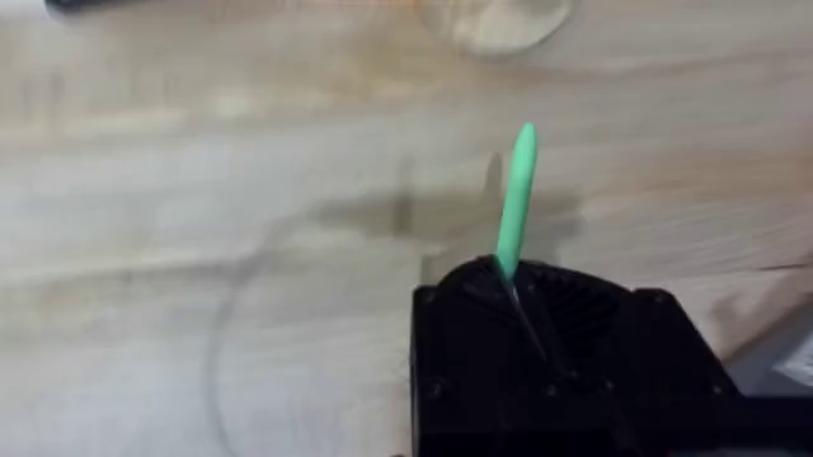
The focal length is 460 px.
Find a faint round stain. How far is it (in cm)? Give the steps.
Pixel: (502, 19)
Edges: (431, 28), (558, 28)
Span in the image = 558 − 431 = 127 px
Physical span ≈ 8.2 cm
Depth = focal length × physical span ÷ span in the image = 460 × 8.2 ÷ 127 = 29.7 cm
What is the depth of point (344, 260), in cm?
30.7
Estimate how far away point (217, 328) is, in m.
0.308
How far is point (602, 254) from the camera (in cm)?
30.0
